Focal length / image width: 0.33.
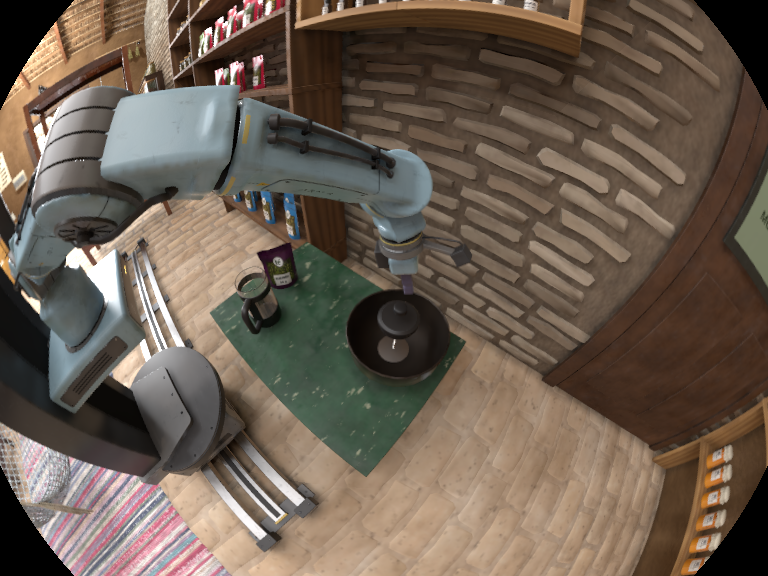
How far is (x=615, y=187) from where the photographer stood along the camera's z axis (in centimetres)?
41.3

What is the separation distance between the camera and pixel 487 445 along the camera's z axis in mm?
760

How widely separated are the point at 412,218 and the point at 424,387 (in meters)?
0.48

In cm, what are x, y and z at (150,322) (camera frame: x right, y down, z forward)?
(-124.7, 18.4, 94.8)

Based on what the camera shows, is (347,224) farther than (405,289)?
Yes

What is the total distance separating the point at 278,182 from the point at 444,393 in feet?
3.04

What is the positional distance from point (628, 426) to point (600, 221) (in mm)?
1038

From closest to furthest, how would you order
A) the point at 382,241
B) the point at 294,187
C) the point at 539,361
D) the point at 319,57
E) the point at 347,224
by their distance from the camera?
the point at 294,187
the point at 382,241
the point at 319,57
the point at 539,361
the point at 347,224

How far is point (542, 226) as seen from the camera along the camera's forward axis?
61.7 centimetres

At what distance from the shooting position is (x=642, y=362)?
53.2 centimetres

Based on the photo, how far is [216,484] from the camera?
1.813 feet

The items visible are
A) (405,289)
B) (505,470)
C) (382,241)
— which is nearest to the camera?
(382,241)

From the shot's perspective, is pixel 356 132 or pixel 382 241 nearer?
pixel 382 241

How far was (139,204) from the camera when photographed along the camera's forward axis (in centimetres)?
11.3

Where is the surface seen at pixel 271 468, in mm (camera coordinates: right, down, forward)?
(-371, 595, 636)

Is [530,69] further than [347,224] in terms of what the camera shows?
No

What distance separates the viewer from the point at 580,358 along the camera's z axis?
2.386 ft

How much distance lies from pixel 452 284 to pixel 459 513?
2.860 feet

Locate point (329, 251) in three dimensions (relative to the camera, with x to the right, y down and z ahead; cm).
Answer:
(-26.0, -17.4, 119.0)

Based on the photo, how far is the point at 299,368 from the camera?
0.65 metres

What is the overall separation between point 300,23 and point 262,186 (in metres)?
0.69

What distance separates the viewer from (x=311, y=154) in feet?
0.57

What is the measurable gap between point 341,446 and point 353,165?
586 mm
